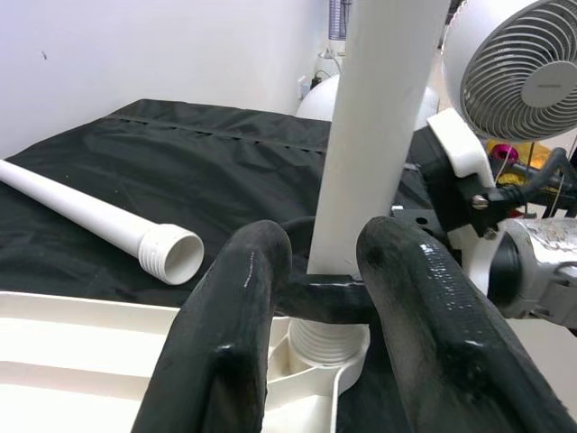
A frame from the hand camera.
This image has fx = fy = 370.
- camera range to the fan at (515, 64): 47.4 cm
- the spot at pixel (454, 174) camera distance: 16.2 cm
- closest to lens, the spot at pixel (357, 382) or the spot at pixel (247, 273): the spot at pixel (247, 273)
- the spot at pixel (94, 105) depth value: 60.7 cm
